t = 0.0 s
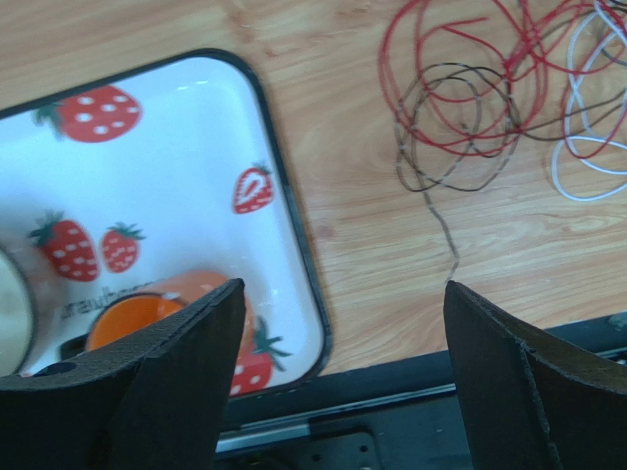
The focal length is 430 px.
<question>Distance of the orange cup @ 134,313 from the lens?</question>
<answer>Depth: 264mm.</answer>
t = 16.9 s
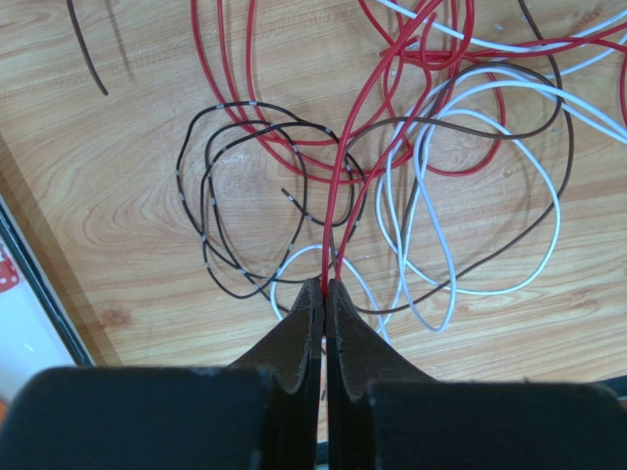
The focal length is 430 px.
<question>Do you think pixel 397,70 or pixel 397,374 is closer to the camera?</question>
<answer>Pixel 397,374, by the look of it.</answer>
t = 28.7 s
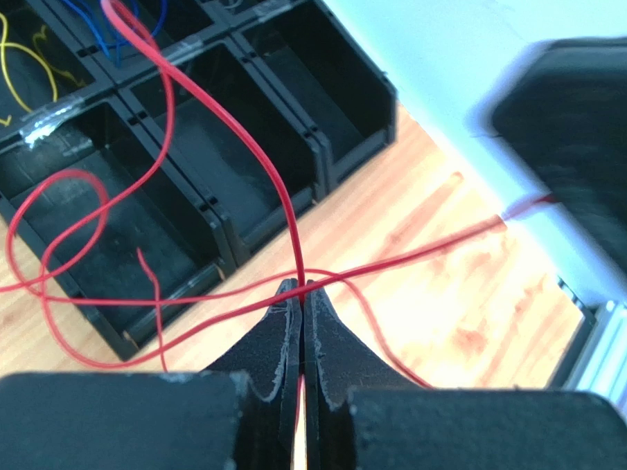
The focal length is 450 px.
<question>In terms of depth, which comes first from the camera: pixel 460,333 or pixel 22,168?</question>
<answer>Pretty sure it's pixel 22,168.</answer>
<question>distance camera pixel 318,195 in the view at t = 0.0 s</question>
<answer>Depth: 331mm.</answer>
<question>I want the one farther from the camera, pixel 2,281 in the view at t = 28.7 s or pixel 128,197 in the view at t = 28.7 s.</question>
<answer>Pixel 128,197 in the view at t = 28.7 s is more distant.</answer>
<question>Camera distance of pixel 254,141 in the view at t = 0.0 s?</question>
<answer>It's 326mm away.</answer>
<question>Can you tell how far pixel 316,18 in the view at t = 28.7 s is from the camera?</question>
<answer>Maybe 474mm.</answer>
